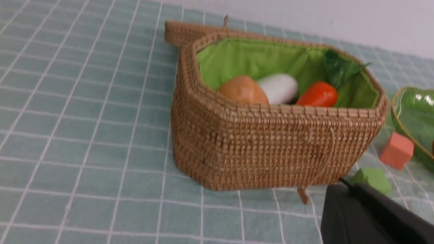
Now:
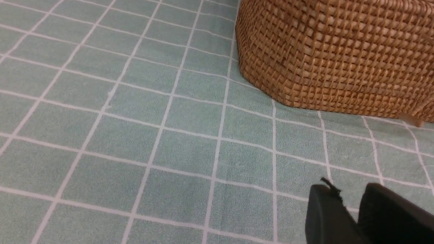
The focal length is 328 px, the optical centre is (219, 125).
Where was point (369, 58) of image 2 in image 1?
[265, 154]
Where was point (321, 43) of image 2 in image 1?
[227, 150]
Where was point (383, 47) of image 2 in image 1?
[274, 146]
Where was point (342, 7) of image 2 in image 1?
[238, 128]
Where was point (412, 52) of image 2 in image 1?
[296, 146]
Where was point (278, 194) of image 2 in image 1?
out of view
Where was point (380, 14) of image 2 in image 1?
[266, 128]
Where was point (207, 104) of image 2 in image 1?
[147, 202]
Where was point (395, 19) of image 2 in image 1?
[277, 130]
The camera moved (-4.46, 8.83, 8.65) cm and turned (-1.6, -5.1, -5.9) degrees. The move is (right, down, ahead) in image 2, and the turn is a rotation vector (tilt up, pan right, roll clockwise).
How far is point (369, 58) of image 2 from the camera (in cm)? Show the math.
Match in image 1: (265, 154)
Lens distortion: small
With the camera's turn undone = (265, 154) rotated by (1.6, 5.1, 5.9) degrees = (292, 151)
Shift in y = 151 − 58 = 93 px
Pixels from centre = 151 − 125 = 26 px
Depth = (focal length × move down − pixels from centre × move ahead) / shift = (328 × 8.83 − 26 × 8.65) / 93 = (2896.24 − 224.9) / 93 = 2671.34 / 93 = 28.7 cm
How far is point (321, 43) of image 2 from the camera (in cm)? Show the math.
Match in image 1: (227, 150)
Lens distortion: small
With the camera's turn undone = (227, 150) rotated by (1.6, 5.1, 5.9) degrees = (254, 143)
Shift in y = 143 − 43 = 100 px
Pixels from centre = 143 − 125 = 18 px
Depth = (focal length × move down − pixels from centre × move ahead) / shift = (328 × 8.83 − 18 × 8.65) / 100 = (2896.24 − 155.7) / 100 = 2740.54 / 100 = 27.4 cm
